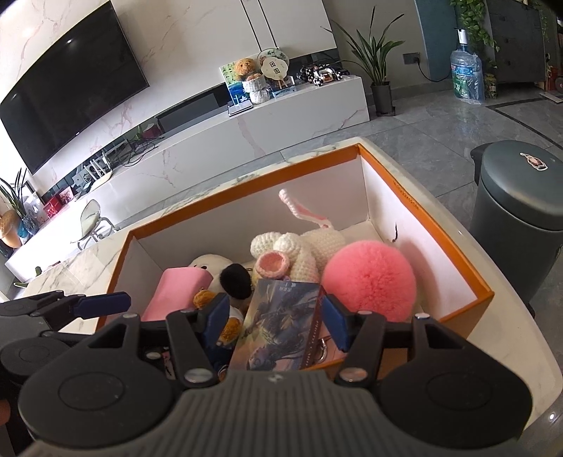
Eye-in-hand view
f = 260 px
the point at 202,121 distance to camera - 1.567 m
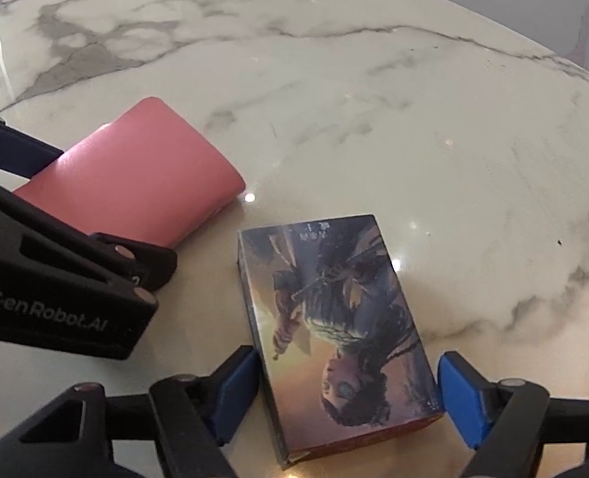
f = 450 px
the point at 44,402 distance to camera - 0.151 m
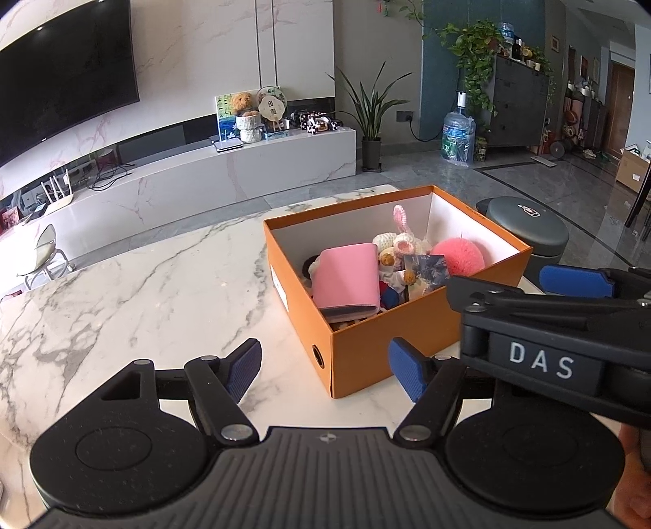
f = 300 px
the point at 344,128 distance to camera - 1.728 m
